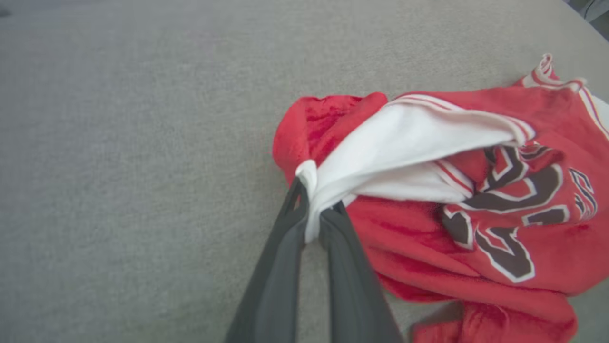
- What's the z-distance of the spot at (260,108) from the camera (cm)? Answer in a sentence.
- The spot at (260,108) has a depth from the camera of 19.2 centimetres.
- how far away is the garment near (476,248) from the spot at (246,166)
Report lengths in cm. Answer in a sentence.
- The garment near (476,248) lies at a distance from the spot at (246,166) of about 16.0 centimetres.
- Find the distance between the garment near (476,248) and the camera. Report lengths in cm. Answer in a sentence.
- From the viewpoint of this photo, the garment near (476,248) is 14.0 centimetres away.
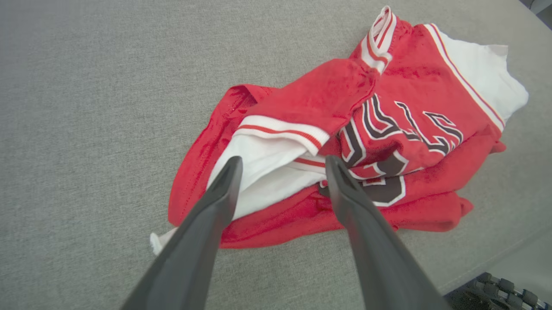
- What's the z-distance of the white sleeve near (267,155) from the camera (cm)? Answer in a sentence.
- The white sleeve near (267,155) has a depth from the camera of 12.9 centimetres.
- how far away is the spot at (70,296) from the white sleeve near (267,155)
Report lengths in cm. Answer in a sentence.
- The spot at (70,296) lies at a distance from the white sleeve near (267,155) of about 16.9 centimetres.
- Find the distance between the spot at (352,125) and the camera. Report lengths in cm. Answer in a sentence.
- From the viewpoint of this photo, the spot at (352,125) is 14.5 centimetres away.
